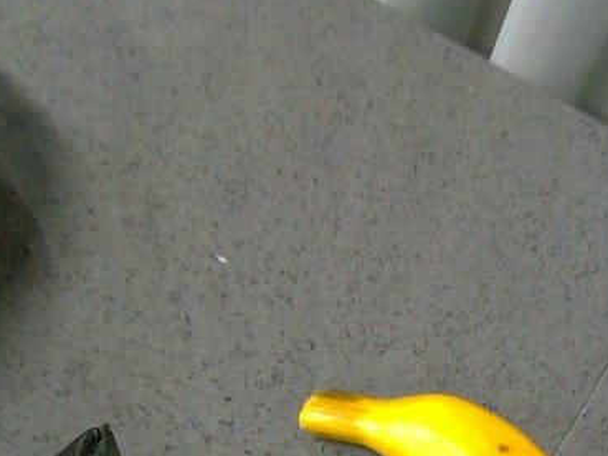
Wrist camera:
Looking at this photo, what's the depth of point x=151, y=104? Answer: Somewhere near 343 mm.
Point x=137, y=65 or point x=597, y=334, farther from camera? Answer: Point x=137, y=65 sits farther back.
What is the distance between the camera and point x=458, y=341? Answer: It's about 263 mm away.
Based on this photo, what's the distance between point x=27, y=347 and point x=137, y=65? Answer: About 173 mm apart.
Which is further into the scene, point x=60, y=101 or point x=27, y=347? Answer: Point x=60, y=101 is deeper.
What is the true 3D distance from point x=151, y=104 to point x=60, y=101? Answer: Estimated: 46 mm.
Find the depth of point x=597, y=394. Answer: Somewhere near 250 mm.
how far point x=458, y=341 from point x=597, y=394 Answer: My estimate is 57 mm.
